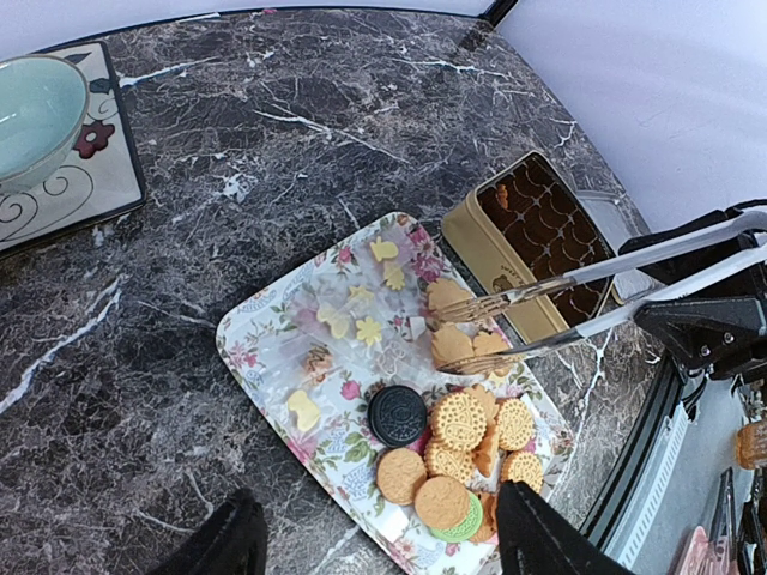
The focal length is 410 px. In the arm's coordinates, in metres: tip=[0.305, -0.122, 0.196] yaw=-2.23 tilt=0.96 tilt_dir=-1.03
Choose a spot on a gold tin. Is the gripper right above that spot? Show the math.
Gold tin: at (475, 236)
Spot straight below the gripper: (253, 485)
Gap right in the picture ≈ 0.177 m
Gap up in the picture ≈ 0.216 m
Picture right, in the arm's axes = (cos(yaw), sin(yaw)) = (cos(-2.23), sin(-2.23)) = (-0.612, -0.790)
Picture up, in the arm's axes = (-sin(yaw), cos(yaw)) = (0.790, -0.612)
Move = gap right · picture right + gap up · picture up = 0.177 · (-0.612, -0.790) + 0.216 · (0.790, -0.612) = (0.062, -0.272) m
Target = tip + move = (0.305, -0.122) + (0.062, -0.272) = (0.367, -0.394) m
Distance to move = √(0.062² + (-0.272)²) = 0.279 m
Lined up (within 0.02 m)? 0.279 ≥ 0.02, so no
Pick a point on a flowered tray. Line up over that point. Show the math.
Flowered tray: at (267, 336)
Spot straight below the gripper: (253, 485)
Gap right in the picture ≈ 0.002 m
Gap up in the picture ≈ 0.102 m
Picture right, in the arm's axes = (cos(yaw), sin(yaw)) = (cos(-2.23), sin(-2.23)) = (-0.612, -0.790)
Picture up, in the arm's axes = (-sin(yaw), cos(yaw)) = (0.790, -0.612)
Move = gap right · picture right + gap up · picture up = 0.002 · (-0.612, -0.790) + 0.102 · (0.790, -0.612) = (0.079, -0.064) m
Target = tip + move = (0.305, -0.122) + (0.079, -0.064) = (0.384, -0.186) m
Distance to move = √(0.079² + (-0.064)²) = 0.102 m
Lined up before the move (within 0.02 m)? 0.102 ≥ 0.02, so no
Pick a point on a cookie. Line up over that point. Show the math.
Cookie: at (400, 476)
Spot straight below the gripper: (253, 485)
Gap right in the picture ≈ 0.104 m
Gap up in the picture ≈ 0.009 m
Picture right, in the arm's axes = (cos(yaw), sin(yaw)) = (cos(-2.23), sin(-2.23)) = (-0.612, -0.790)
Picture up, in the arm's axes = (-sin(yaw), cos(yaw)) = (0.790, -0.612)
Move = gap right · picture right + gap up · picture up = 0.104 · (-0.612, -0.790) + 0.009 · (0.790, -0.612) = (-0.057, -0.088) m
Target = tip + move = (0.305, -0.122) + (-0.057, -0.088) = (0.248, -0.210) m
Distance to move = √((-0.057)² + (-0.088)²) = 0.105 m
Lined up before the move (within 0.02 m)? 0.105 ≥ 0.02, so no
